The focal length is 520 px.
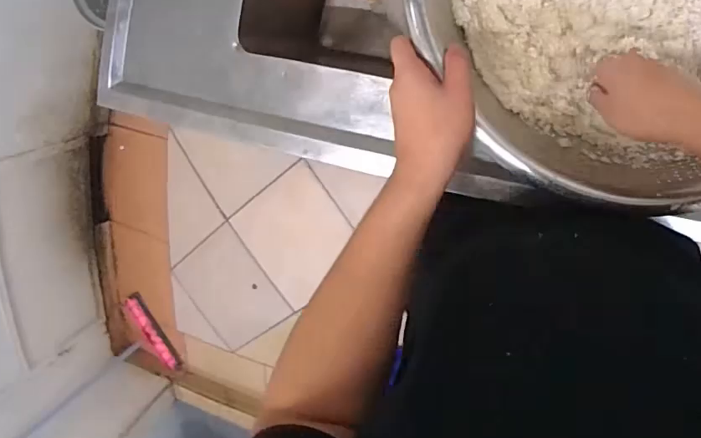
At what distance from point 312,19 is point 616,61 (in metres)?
0.61

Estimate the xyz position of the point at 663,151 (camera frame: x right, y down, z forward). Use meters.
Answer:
(0.338, -0.071, 0.484)

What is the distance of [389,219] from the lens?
1.382 ft

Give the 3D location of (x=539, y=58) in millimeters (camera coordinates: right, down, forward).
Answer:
(202, -176, 513)

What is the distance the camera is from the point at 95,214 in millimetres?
2087

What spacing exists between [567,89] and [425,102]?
8.10 inches

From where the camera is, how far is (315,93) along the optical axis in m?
0.68

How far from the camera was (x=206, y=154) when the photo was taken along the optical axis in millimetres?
1799

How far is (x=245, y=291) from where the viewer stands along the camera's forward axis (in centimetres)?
192.2

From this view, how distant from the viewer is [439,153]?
426mm

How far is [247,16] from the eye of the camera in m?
0.70

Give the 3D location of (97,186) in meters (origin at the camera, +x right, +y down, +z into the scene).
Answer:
(-1.121, -0.097, 2.046)

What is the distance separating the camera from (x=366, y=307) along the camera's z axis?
1.304 feet

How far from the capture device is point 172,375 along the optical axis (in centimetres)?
219.9
